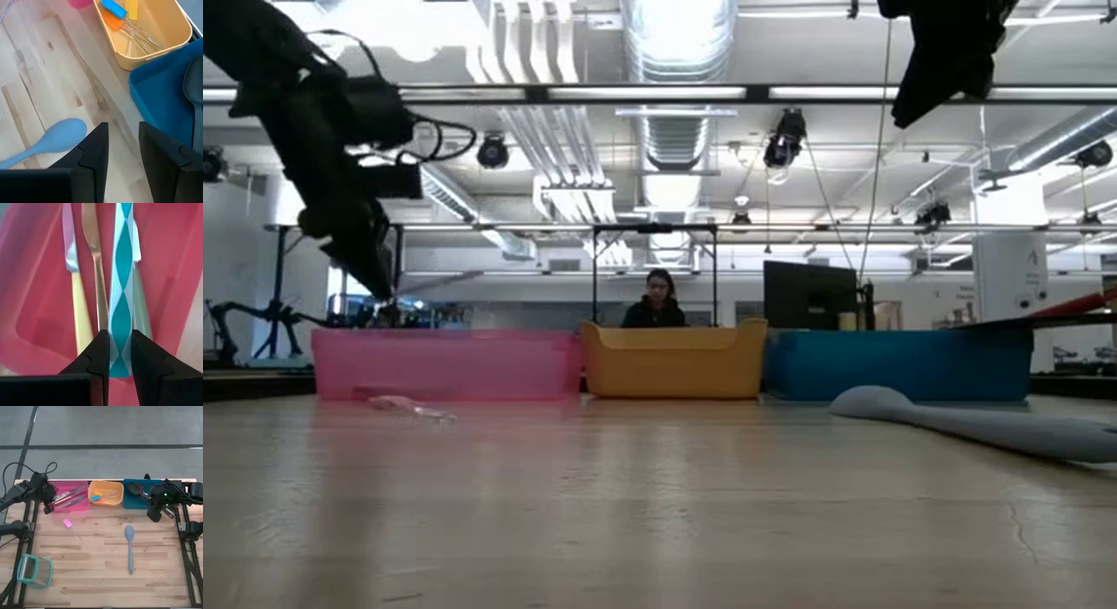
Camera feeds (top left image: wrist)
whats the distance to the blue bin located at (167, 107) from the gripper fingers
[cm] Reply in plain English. The distance from the fingertips to the blue bin located at (167, 107) is 27.7 cm.
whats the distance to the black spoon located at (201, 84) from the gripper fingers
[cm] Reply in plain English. The distance from the fingertips to the black spoon located at (201, 84) is 28.5 cm.
